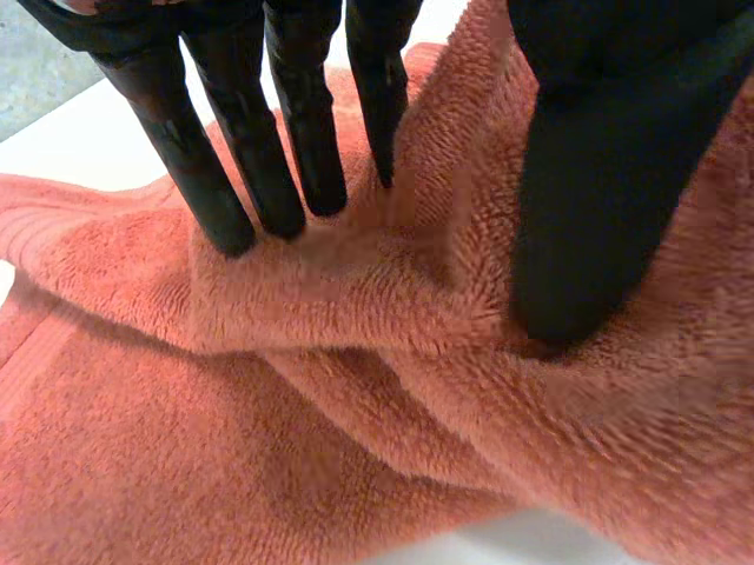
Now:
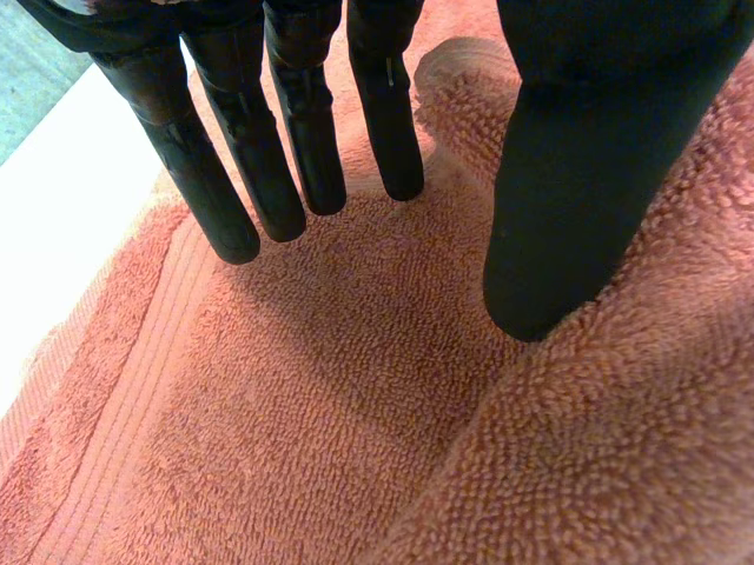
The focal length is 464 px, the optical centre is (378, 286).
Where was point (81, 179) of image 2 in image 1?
[114, 154]
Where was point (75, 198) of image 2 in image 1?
[104, 170]
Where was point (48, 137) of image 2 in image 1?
[88, 107]
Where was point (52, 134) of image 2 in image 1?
[92, 105]
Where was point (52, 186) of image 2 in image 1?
[81, 154]
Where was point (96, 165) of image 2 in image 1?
[132, 144]
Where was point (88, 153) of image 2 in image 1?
[127, 131]
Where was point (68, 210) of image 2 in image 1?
[94, 180]
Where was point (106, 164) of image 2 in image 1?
[143, 145]
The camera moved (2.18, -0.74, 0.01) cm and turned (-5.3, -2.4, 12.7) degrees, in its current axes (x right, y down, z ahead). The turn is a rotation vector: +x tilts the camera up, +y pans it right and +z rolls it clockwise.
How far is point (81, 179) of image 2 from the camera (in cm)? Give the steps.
Match in image 1: (114, 154)
Lens distortion: small
Without the rotation = (114, 154) rotated by (5.3, 2.4, -12.7) degrees = (106, 171)
Shift in x = 106 - 81 = 25 px
Pixels from centre = 106 - 378 = -272 px
Depth = (focal length * move right - pixels from centre * move ahead) / shift = (464 * 2.18 - (-272) * 0.01) / 25 = (1011.52 - (-2.72)) / 25 = 1014.24 / 25 = 40.6 cm
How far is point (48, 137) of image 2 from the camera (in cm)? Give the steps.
Match in image 1: (88, 107)
Lens distortion: small
Without the rotation = (88, 107) rotated by (5.3, 2.4, -12.7) degrees = (68, 130)
Shift in x = 68 - 48 = 20 px
Pixels from centre = 68 - 378 = -310 px
Depth = (focal length * move right - pixels from centre * move ahead) / shift = (464 * 2.18 - (-310) * 0.01) / 20 = (1011.52 - (-3.1)) / 20 = 1014.62 / 20 = 50.7 cm
